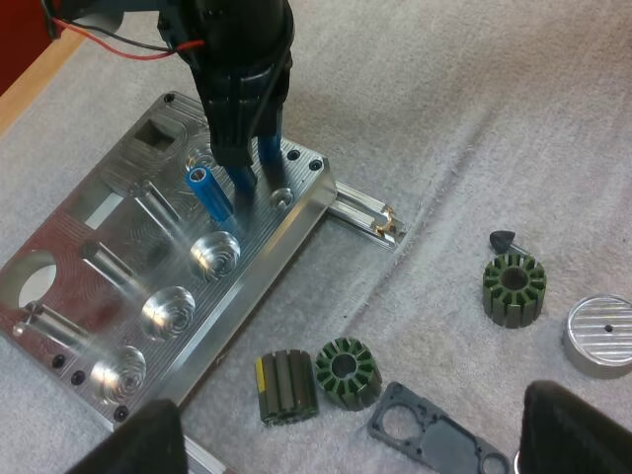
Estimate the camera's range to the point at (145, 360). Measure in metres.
About 0.398m

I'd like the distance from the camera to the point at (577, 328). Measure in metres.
About 0.376m

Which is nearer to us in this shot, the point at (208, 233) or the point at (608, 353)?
The point at (608, 353)

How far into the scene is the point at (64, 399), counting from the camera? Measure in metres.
About 0.456m

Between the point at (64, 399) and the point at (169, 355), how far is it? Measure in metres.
About 0.119m

